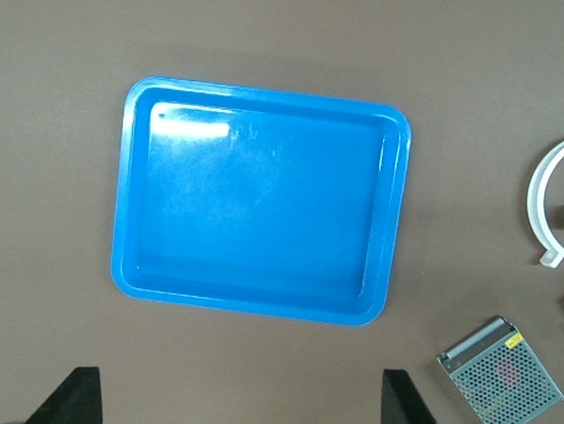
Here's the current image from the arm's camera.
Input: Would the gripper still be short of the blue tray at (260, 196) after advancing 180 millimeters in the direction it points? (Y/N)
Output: Y.
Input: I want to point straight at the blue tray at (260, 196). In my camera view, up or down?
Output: To face the blue tray at (260, 196) head-on, the arm should shift in its camera frame up.
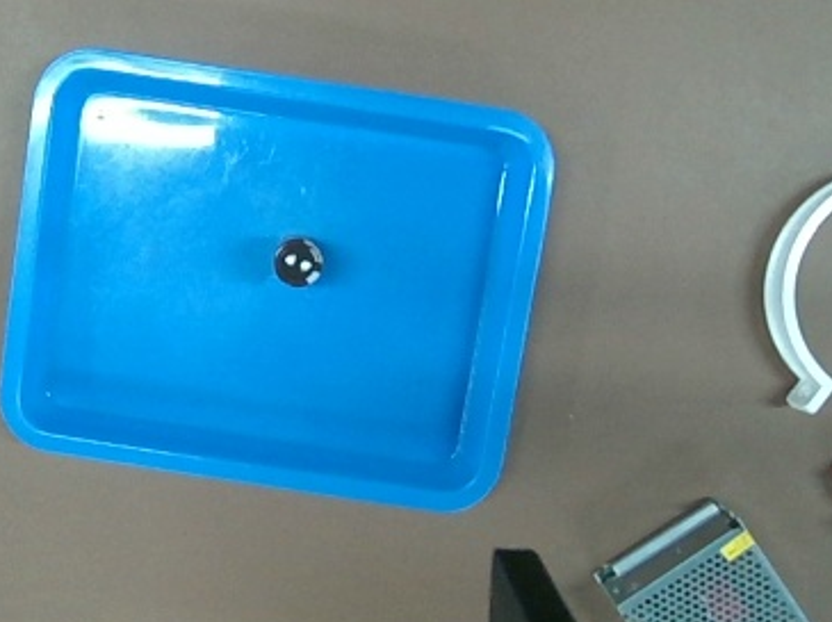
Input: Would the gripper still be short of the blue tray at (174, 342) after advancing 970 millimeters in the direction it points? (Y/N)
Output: N.
